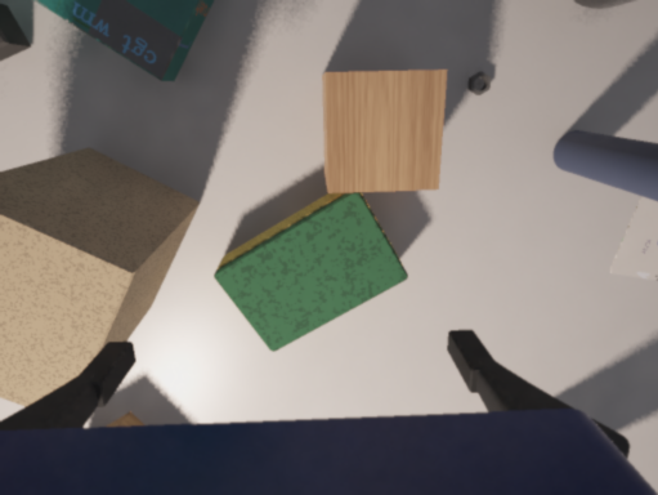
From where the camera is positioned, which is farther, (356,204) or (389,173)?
(356,204)

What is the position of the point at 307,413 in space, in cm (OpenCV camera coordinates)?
(-1.5, 11.0, 28.6)

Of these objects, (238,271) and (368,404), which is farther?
(368,404)

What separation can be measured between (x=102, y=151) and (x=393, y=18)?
0.160 metres

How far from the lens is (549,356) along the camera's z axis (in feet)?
0.912

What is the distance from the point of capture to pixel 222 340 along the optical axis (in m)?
0.264

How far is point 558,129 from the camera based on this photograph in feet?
0.747

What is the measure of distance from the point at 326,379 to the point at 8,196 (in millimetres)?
198

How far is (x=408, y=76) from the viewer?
0.170 meters

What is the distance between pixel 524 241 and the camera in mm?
249

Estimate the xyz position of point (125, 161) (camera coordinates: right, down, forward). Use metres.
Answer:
(-0.106, -0.045, 0.224)

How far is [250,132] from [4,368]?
14.4 centimetres

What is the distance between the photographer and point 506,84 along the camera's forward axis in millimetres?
219

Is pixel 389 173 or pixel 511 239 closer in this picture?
pixel 389 173

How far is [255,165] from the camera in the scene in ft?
0.747

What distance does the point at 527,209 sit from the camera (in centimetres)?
24.3

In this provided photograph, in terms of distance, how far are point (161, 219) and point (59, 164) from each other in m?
0.049
